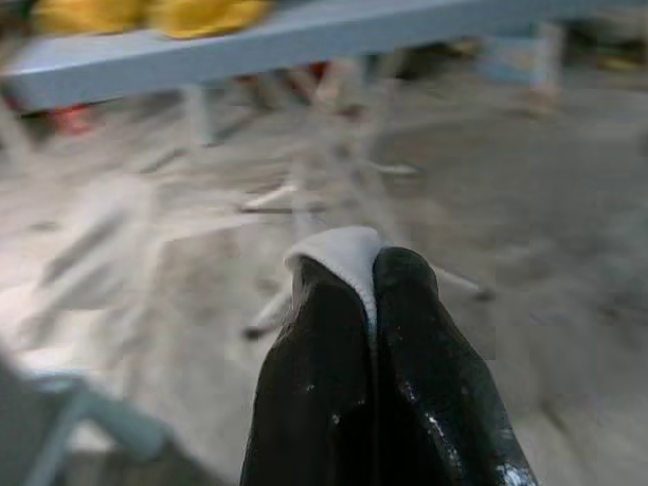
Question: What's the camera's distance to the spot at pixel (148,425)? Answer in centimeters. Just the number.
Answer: 83.0

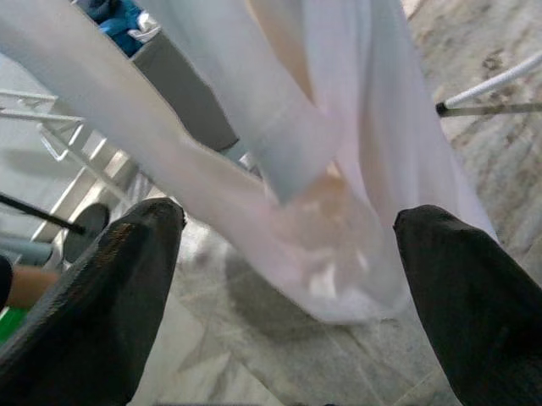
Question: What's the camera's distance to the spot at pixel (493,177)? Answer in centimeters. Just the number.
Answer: 72.9

